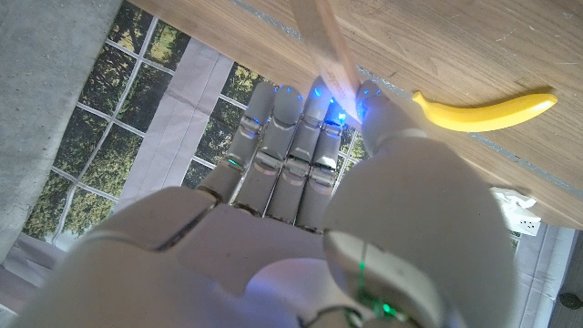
(1) If you stretched a string from the banana at (x=484, y=111) straight to the point at (x=262, y=30), how long would it be?
Solution: 42.4 cm
(2) Can you tell how much farther the camera is from the point at (x=152, y=19) than from the banana at (x=484, y=111)?
Solution: 30.9 cm
(3) distance from the point at (x=481, y=170) to the point at (x=487, y=157)?
Solution: 7.9 cm
(4) Is the point at (x=262, y=30) less than 55 cm out from the lens? Return a boolean.
Solution: True
(5) Judging from the image, how far is the point at (x=74, y=25) from the point at (x=426, y=58)?
Solution: 84.2 cm
(6) i need the depth for the point at (x=343, y=157)
Solution: 65.1 cm
(7) camera distance: the point at (x=481, y=170) less than the point at (x=426, y=58)? Return a boolean.
Solution: False
